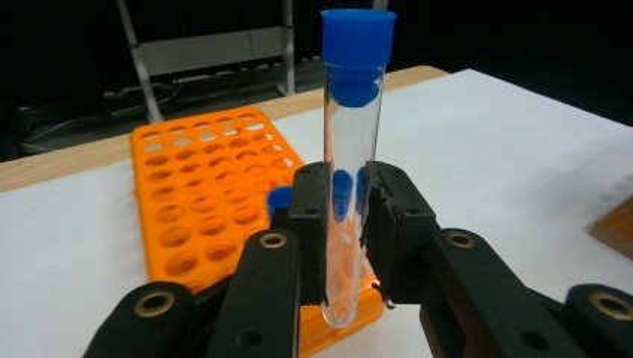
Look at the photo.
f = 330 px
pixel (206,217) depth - 21 cm
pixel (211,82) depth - 203 cm
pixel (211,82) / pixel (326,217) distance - 215 cm
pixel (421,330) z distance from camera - 21 cm
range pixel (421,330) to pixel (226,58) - 171 cm
